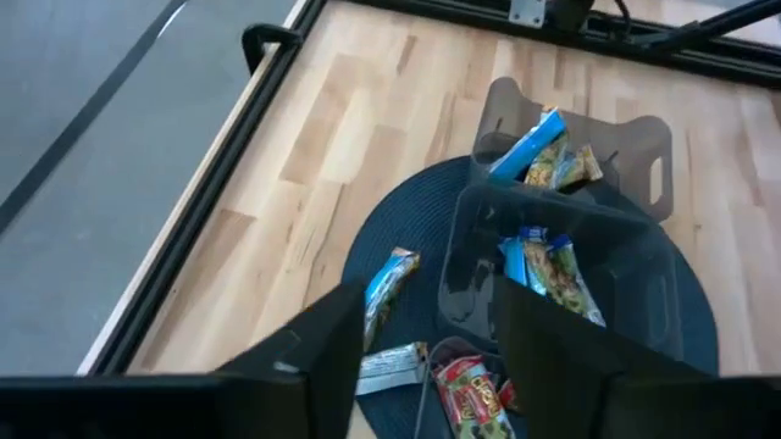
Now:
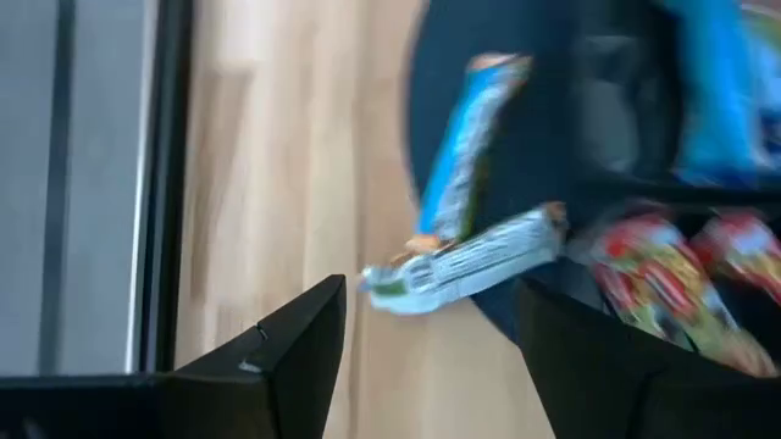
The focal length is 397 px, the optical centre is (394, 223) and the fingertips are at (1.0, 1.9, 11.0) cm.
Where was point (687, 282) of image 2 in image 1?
[488, 402]
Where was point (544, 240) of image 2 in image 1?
[412, 365]
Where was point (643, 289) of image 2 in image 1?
[464, 404]
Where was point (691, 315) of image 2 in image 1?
[488, 425]
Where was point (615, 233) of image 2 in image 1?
[453, 366]
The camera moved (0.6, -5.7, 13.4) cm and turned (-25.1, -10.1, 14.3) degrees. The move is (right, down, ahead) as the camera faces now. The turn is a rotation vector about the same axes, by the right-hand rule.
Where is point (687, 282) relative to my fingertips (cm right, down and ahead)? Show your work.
Match in image 1: (488, 402)
Lens distortion: small
Corrected for the turn = (488, 402) rotated by (25.1, 10.1, -14.3) degrees = (575, 187)
Disparity in x = 575 − 687 = -112 px
Pixels from centre = 575 − 394 = 181 px
Depth = (focal length × move right − pixels from centre × move ahead) ÷ disparity = (397 × 0.6 − 181 × 13.4) ÷ (-112) = (238.2 − 2425.4) ÷ (-112) = -2187.2 ÷ (-112) = 19.5 cm
Right of the camera ≈ 14.6 cm
Down from the camera ≈ 3.0 cm
From the fingertips = (right, down, depth) − fingertips = (14.6, 3.0, 19.5) − (1.0, 1.9, 11.0) = (13.6, 1.1, 8.5) cm
Would closing now pinch that exact spot? no
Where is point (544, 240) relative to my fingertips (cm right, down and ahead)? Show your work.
Match in image 1: (412, 365)
Lens distortion: small
Corrected for the turn = (412, 365) rotated by (25.1, 10.1, -14.3) degrees = (494, 171)
Disparity in y = 171 − 240 = -69 px
Pixels from centre = 171 − 223 = -52 px
Depth = (focal length × move down − pixels from centre × move ahead) ÷ disparity = (397 × (-5.7) − (-52) × 13.4) ÷ (-69) = (-2262.9 − (-696.8)) ÷ (-69) = -1566.1 ÷ (-69) = 22.7 cm
Right of the camera = (x − centre x) × depth ÷ focal length = (544 − 394) × 22.7 ÷ 397 = 8.6 cm
Down from the camera = (y − centre y) × depth ÷ focal length = (240 − 223) × 22.7 ÷ 397 = 1.0 cm
From the fingertips = (right, down, depth) − fingertips = (8.6, 1.0, 22.7) − (1.0, 1.9, 11.0) = (7.6, -0.9, 11.7) cm
Would closing now pinch that exact spot? no
